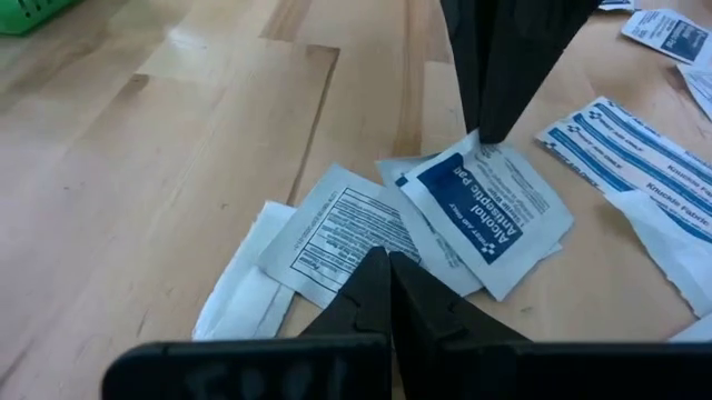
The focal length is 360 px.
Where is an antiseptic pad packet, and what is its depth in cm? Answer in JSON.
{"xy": [484, 208], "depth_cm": 12.3}
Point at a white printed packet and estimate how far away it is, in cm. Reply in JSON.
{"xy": [335, 232], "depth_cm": 11.9}
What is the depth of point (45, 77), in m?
0.16
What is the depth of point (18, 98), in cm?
14.7
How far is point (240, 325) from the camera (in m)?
0.10
